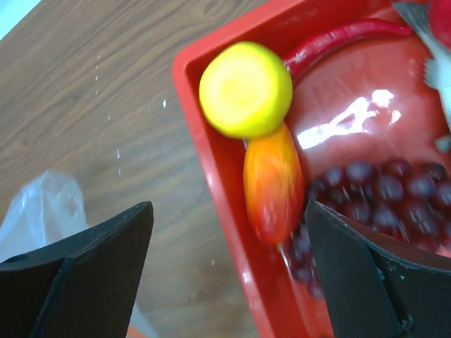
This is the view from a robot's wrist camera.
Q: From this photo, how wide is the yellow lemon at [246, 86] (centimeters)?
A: 7.1 centimeters
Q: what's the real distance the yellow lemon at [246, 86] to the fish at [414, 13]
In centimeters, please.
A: 15.6 centimeters
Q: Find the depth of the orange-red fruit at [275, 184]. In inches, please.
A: 8.8 inches
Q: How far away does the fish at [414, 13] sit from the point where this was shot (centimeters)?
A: 22.5 centimeters
